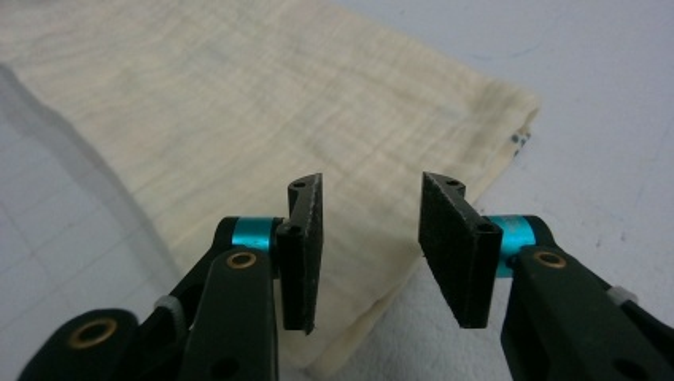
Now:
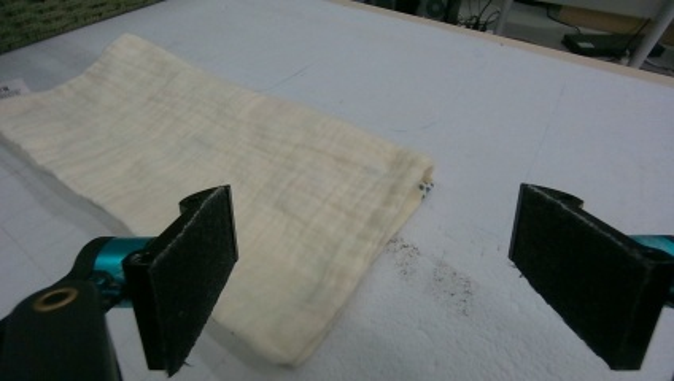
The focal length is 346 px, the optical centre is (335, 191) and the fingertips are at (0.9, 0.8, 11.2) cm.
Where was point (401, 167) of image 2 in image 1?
[492, 108]
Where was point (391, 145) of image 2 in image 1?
[477, 76]
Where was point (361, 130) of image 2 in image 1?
[435, 53]
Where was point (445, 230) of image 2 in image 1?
[545, 204]
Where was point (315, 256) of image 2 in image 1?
[355, 218]
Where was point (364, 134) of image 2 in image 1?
[438, 58]
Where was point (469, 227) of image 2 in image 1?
[580, 203]
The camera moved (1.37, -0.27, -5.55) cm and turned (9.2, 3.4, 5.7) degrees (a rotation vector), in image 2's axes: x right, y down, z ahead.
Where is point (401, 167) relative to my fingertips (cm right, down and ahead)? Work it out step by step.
Same point in image 1: (492, 108)
Lens distortion: small
With the camera's turn undone = (492, 108) rotated by (-9.2, -3.4, -5.7) degrees = (458, 153)
Parallax in x = 458 - 401 = 57 px
Pixels from centre = 458 - 335 = 123 px
Depth = (focal length * move right - pixels from centre * move ahead) / parallax = (346 * 1.37 - 123 * (-5.55)) / 57 = (474.02 - (-682.65)) / 57 = 1156.67 / 57 = 20.3 cm
Right of the camera = (x - centre x) * depth / focal length = (401 - 335) * 20.3 / 346 = 3.9 cm
Down from the camera = (y - centre y) * depth / focal length = (167 - 191) * 20.3 / 346 = -1.4 cm
From the fingertips = (right, down, depth) - fingertips = (3.9, -1.4, 20.3) - (0.9, 0.8, 11.2) = (3.0, -2.2, 9.1) cm
If I closed now, would that point be between the fingertips? no
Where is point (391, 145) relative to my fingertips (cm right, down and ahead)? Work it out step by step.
Same point in image 1: (477, 76)
Lens distortion: small
With the camera's turn undone = (477, 76) rotated by (-9.2, -3.4, -5.7) degrees = (440, 125)
Parallax in x = 440 - 391 = 49 px
Pixels from centre = 440 - 335 = 105 px
Depth = (focal length * move right - pixels from centre * move ahead) / parallax = (346 * 1.37 - 105 * (-5.55)) / 49 = (474.02 - (-582.75)) / 49 = 1056.77 / 49 = 21.6 cm
Right of the camera = (x - centre x) * depth / focal length = (391 - 335) * 21.6 / 346 = 3.5 cm
Down from the camera = (y - centre y) * depth / focal length = (145 - 191) * 21.6 / 346 = -2.9 cm
From the fingertips = (right, down, depth) - fingertips = (3.5, -2.9, 21.6) - (0.9, 0.8, 11.2) = (2.6, -3.7, 10.4) cm
If I closed now, would that point be between the fingertips? no
